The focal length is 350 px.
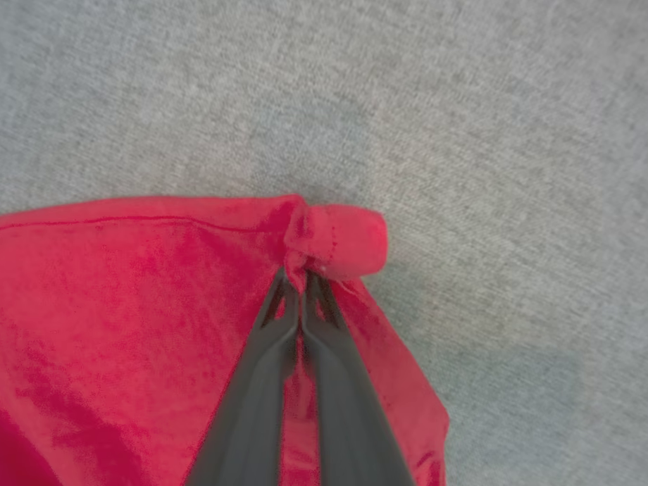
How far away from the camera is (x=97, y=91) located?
0.318 ft

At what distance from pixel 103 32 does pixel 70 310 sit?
8.8 centimetres

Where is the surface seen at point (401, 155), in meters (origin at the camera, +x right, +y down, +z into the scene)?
(0.023, -0.026, 0.103)

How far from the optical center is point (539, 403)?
4.66 inches

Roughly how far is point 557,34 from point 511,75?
0.056 feet

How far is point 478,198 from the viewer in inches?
4.19

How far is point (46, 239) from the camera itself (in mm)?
99

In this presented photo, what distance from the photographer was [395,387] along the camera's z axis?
0.361ft

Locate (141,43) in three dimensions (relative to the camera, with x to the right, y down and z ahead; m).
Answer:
(-0.054, -0.059, 0.095)

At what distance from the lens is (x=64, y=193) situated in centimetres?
10.2

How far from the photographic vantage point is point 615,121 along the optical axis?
0.105 m

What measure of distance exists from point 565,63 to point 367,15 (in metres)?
0.058

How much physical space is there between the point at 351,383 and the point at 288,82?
0.082 metres

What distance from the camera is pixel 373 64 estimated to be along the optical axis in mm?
99

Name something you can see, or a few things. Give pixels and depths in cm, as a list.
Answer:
- garment [47, 328]: 10.4 cm
